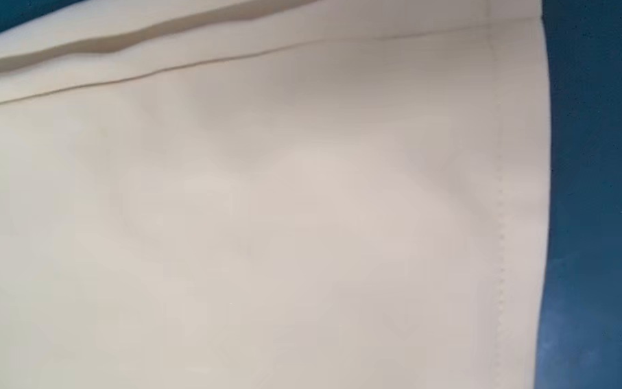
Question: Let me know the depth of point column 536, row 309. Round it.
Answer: 16cm

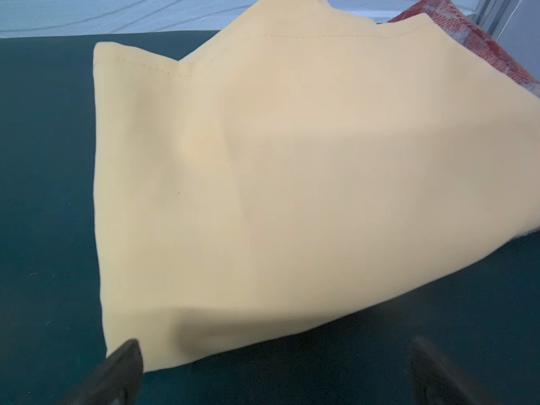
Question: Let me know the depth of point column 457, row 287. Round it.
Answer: 16cm

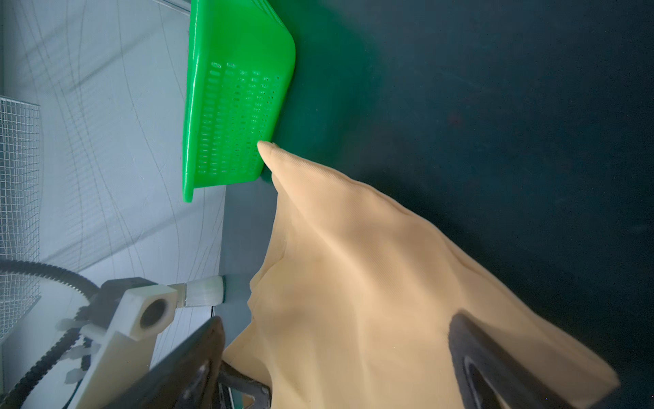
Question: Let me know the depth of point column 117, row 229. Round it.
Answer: 53cm

